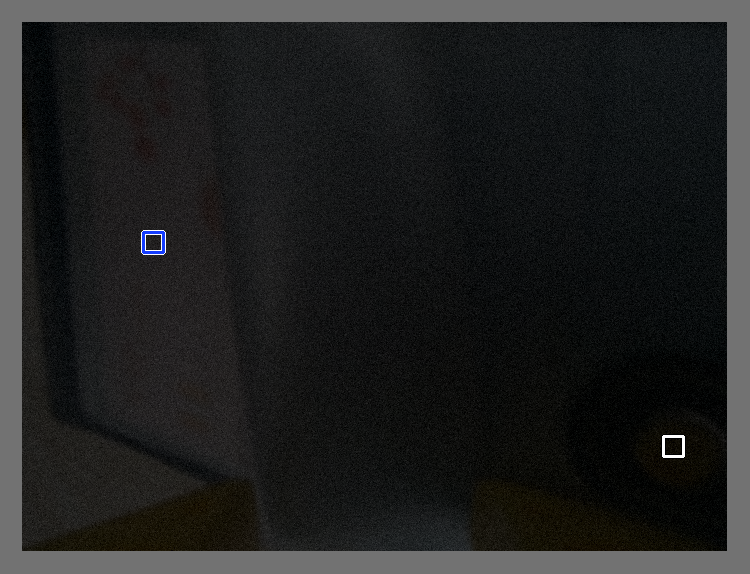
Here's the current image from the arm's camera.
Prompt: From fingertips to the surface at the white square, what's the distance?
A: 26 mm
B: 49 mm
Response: B: 49 mm

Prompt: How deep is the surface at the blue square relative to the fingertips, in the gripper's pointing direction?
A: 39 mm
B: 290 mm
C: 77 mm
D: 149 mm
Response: A: 39 mm

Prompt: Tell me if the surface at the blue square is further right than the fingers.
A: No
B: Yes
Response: A: No

